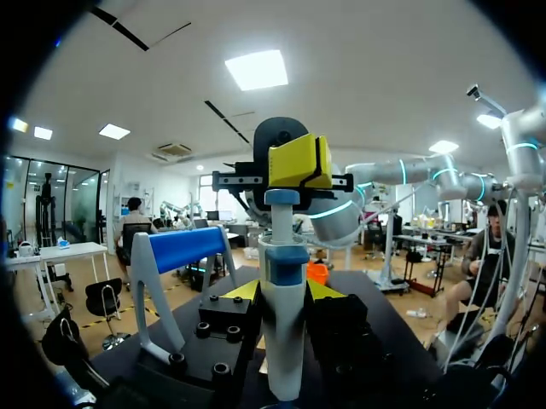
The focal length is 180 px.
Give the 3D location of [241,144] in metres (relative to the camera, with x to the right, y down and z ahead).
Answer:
(-0.910, -1.576, 3.853)

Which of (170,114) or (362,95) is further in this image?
(170,114)

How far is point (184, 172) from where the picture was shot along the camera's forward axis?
5.424 metres

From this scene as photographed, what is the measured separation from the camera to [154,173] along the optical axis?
168.18 inches

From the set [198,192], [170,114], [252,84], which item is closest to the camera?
[252,84]

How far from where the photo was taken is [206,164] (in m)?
4.875

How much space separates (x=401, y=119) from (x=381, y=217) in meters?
3.381

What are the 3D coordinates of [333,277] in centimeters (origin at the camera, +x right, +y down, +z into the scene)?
(25.6, 31.5, 82.8)

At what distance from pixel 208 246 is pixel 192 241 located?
0.210 ft

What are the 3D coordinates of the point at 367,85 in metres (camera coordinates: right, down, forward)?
(1.073, -1.610, 1.668)

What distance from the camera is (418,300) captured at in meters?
1.609

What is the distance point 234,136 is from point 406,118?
3293 mm

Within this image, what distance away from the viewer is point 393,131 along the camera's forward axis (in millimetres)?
2759

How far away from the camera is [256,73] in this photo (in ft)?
5.056

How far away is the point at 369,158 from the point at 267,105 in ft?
10.431

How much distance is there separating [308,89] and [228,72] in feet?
3.382

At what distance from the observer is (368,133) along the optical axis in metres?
3.053

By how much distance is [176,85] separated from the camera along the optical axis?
1.539m

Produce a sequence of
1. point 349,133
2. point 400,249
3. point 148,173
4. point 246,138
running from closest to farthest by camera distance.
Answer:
point 349,133
point 246,138
point 148,173
point 400,249

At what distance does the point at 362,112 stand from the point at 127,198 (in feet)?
17.507

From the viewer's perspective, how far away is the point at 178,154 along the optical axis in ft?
13.066

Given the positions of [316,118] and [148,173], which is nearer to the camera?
[316,118]

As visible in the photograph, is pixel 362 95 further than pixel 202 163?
No
